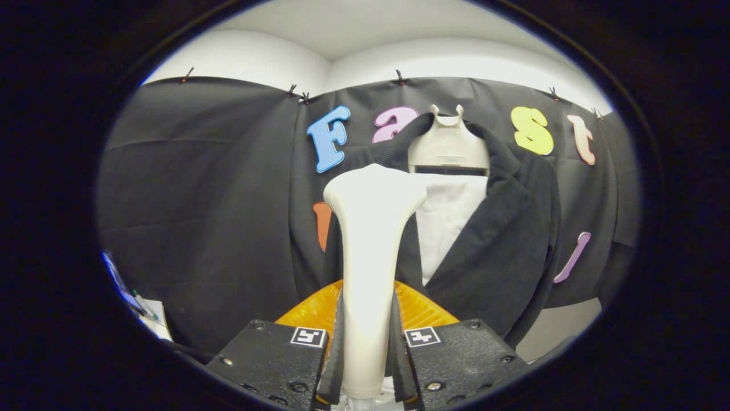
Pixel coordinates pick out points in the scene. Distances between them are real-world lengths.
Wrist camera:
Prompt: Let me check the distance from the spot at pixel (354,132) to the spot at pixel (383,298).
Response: 832 millimeters

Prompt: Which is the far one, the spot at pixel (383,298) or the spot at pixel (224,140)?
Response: the spot at pixel (224,140)

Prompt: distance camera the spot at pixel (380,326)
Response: 92 millimeters

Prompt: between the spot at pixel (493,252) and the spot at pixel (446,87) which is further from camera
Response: the spot at pixel (446,87)

